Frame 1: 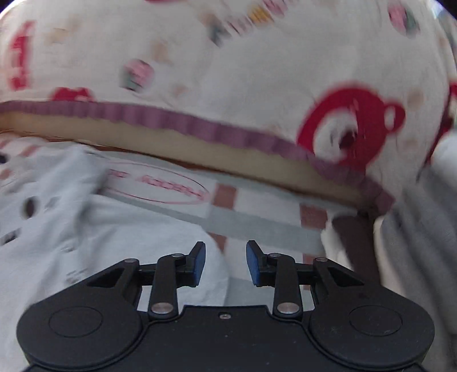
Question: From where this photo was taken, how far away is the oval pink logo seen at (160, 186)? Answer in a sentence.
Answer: The distance from the camera to the oval pink logo seen at (160, 186) is 418 mm.

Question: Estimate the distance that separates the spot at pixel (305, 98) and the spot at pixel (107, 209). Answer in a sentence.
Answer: The 3D distance between the spot at pixel (305, 98) and the spot at pixel (107, 209) comes to 398 mm.

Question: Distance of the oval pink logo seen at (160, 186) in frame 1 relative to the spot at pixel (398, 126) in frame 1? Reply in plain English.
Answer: Straight-line distance, the spot at pixel (398, 126) in frame 1 to the oval pink logo seen at (160, 186) in frame 1: 502 mm.

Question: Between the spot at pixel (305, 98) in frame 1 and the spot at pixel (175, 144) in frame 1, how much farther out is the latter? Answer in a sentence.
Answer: Seen from the camera, the spot at pixel (175, 144) in frame 1 lies further off than the spot at pixel (305, 98) in frame 1 by about 124 mm.

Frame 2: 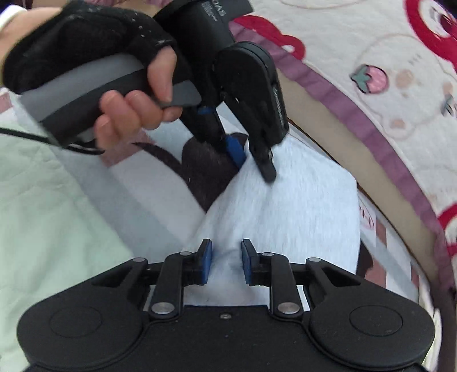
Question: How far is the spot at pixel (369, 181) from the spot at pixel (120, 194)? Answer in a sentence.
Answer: The spot at pixel (369, 181) and the spot at pixel (120, 194) are 515 mm apart.

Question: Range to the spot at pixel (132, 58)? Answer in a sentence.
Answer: The scene depth at the spot at pixel (132, 58) is 99 mm.

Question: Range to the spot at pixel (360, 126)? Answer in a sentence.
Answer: The spot at pixel (360, 126) lies at roughly 357 mm from the camera.

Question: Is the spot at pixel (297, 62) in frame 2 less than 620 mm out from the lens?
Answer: yes

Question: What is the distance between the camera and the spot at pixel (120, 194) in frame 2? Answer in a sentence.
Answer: Relative to the camera, the spot at pixel (120, 194) in frame 2 sits at a depth of 170 mm.

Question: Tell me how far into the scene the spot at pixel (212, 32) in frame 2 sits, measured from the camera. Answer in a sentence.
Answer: The camera's distance to the spot at pixel (212, 32) in frame 2 comes out to 107 mm.

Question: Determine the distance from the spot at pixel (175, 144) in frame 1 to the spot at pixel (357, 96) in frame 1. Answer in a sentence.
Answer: The estimated distance from the spot at pixel (357, 96) in frame 1 to the spot at pixel (175, 144) in frame 1 is 380 mm.

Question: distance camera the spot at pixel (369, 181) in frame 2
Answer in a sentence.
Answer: The distance between the lens and the spot at pixel (369, 181) in frame 2 is 437 mm.

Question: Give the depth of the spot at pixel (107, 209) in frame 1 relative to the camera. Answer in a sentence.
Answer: The range from the camera to the spot at pixel (107, 209) in frame 1 is 337 mm.

